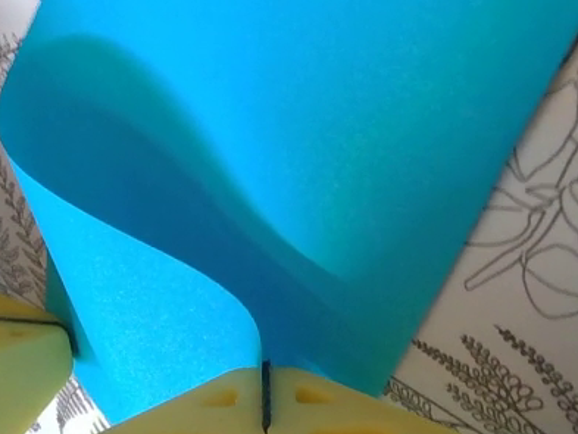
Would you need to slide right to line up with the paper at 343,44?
yes
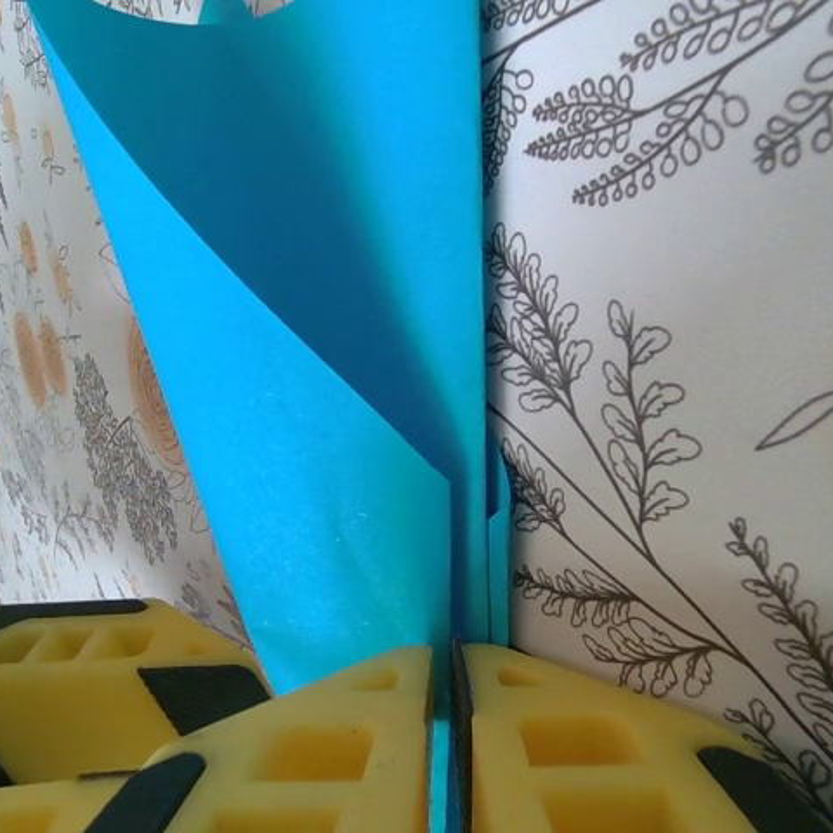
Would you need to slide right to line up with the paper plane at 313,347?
no
